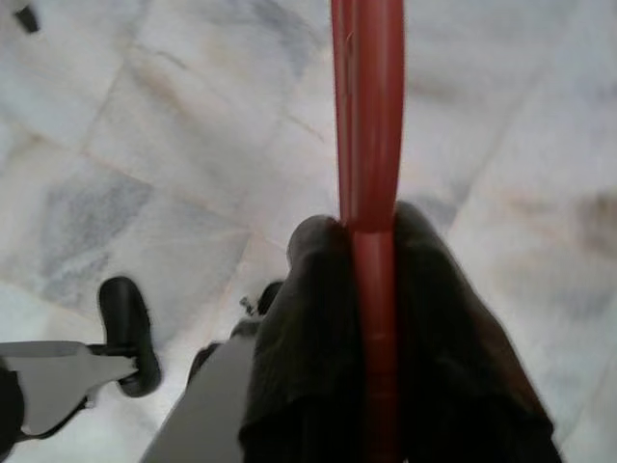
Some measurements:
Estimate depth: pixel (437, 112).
23.7 inches
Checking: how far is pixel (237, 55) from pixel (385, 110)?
24.0 inches
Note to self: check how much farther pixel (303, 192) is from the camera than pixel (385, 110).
21.4 inches
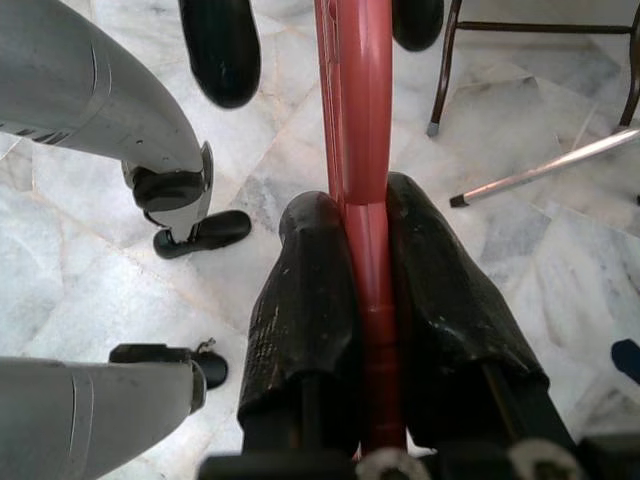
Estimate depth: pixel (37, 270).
29.9 inches
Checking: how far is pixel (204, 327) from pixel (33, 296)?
12.8 inches
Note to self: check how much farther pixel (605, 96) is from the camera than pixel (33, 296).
8.5 inches
